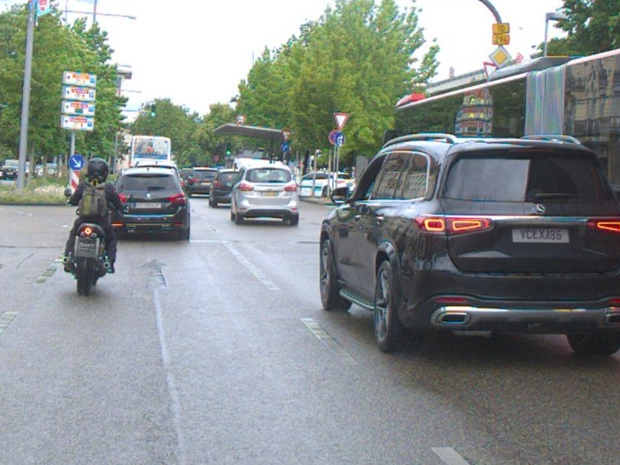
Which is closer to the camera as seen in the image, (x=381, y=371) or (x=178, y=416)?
(x=178, y=416)

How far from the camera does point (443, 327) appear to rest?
9.80 metres

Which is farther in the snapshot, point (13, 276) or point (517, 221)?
point (13, 276)

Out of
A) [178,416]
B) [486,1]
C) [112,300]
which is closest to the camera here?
[178,416]

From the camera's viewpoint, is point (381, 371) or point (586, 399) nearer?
point (586, 399)

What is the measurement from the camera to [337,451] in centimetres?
698

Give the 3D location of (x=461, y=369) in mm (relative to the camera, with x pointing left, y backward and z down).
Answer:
(-1177, -9979, 1022)

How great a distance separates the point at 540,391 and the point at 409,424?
5.33 feet

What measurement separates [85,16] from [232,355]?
66.4m

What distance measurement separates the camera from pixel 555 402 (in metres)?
8.59

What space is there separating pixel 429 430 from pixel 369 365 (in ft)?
7.94

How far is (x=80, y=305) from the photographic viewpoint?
13575 millimetres

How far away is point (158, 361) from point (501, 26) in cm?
2210

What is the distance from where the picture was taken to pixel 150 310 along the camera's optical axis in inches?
527

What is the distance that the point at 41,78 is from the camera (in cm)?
5175

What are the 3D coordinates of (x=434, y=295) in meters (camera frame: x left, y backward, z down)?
(-0.94, -9.63, 0.45)

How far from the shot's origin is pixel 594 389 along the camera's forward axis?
912 centimetres

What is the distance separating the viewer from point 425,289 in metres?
9.67

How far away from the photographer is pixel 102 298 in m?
14.4

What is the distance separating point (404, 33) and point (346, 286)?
6718 cm

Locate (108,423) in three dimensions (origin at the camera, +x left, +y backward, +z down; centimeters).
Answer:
(121, -743, 109)

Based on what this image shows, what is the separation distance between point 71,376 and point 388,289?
296 centimetres

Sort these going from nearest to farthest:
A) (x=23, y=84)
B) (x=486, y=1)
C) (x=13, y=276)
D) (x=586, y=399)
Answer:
1. (x=586, y=399)
2. (x=13, y=276)
3. (x=486, y=1)
4. (x=23, y=84)
